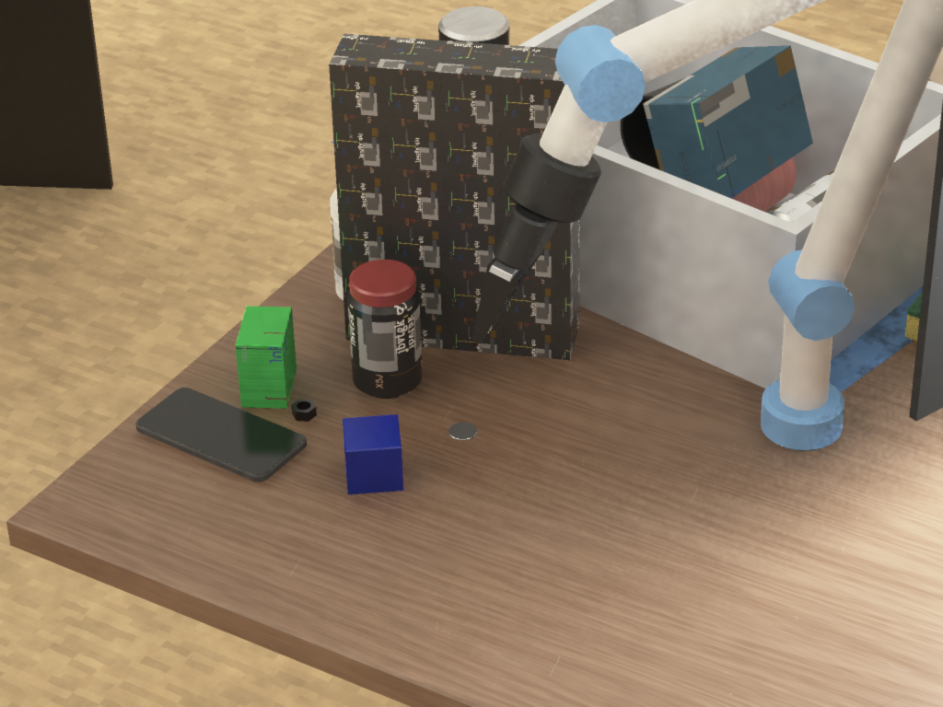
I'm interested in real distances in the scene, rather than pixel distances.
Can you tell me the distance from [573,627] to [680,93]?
0.542 m

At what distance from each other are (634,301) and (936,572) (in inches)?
16.32

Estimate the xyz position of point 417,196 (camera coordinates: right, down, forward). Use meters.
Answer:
(-0.047, -0.138, 2.085)

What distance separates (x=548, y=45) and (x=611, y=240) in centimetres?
25.2

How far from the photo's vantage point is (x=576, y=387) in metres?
2.122

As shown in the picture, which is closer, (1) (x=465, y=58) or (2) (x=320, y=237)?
(1) (x=465, y=58)

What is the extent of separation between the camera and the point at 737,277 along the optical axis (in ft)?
6.807

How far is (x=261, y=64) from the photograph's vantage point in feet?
14.669

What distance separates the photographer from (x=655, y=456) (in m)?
2.038

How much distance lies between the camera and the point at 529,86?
200.1 cm

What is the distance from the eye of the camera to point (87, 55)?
395.8cm

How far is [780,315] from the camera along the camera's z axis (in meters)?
2.061

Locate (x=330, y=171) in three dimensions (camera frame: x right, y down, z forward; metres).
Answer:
(-0.246, -0.317, 4.145)

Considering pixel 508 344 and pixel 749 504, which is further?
pixel 508 344

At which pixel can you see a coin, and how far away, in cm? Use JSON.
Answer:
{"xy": [462, 431], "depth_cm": 206.9}

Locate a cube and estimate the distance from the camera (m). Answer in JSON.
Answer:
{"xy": [373, 454], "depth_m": 1.979}

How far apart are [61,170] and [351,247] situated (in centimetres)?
206.6

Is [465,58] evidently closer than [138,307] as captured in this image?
Yes

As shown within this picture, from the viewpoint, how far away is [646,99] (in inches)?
88.76
